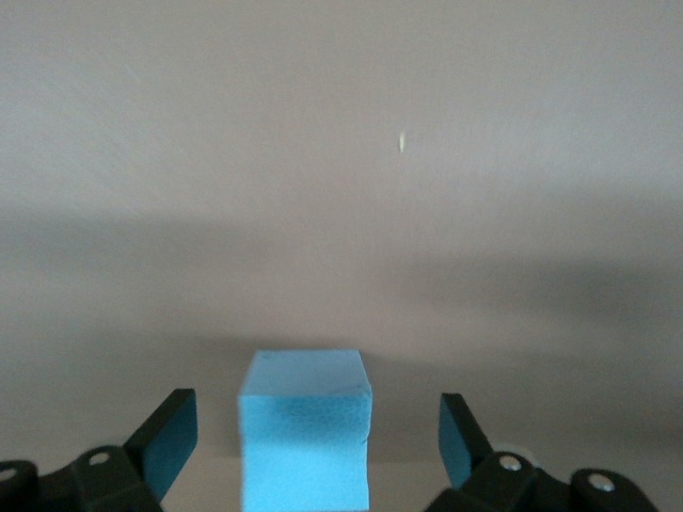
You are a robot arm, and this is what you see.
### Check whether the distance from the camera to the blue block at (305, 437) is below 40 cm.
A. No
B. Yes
B

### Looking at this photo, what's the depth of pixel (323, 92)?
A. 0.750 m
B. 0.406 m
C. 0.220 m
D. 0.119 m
C

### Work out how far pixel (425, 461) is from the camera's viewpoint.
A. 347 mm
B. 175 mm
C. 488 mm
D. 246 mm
D

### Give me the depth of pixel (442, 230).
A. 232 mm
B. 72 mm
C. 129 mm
A

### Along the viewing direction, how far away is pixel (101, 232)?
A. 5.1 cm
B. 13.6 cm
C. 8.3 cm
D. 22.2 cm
D

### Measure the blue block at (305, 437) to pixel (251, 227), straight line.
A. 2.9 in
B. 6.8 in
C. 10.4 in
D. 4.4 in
D

